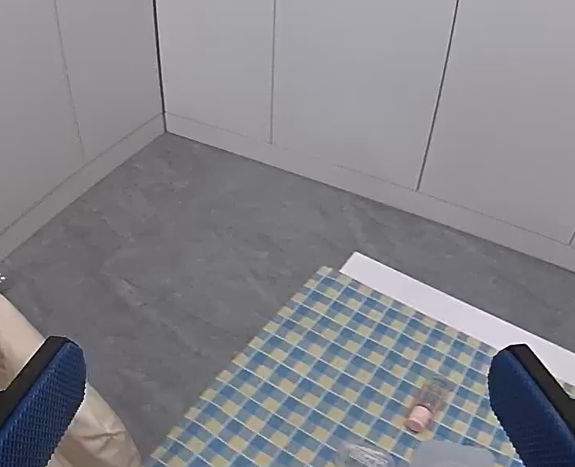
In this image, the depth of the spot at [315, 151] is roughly 1.42 m.
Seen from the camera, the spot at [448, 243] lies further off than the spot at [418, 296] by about 0.73 m.
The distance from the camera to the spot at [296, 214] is 1.37 m.
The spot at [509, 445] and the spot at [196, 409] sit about 0.32 m from each other.
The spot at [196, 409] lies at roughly 0.46 m from the camera.
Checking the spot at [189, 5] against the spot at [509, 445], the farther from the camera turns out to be the spot at [189, 5].
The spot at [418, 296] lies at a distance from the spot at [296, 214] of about 0.81 m.
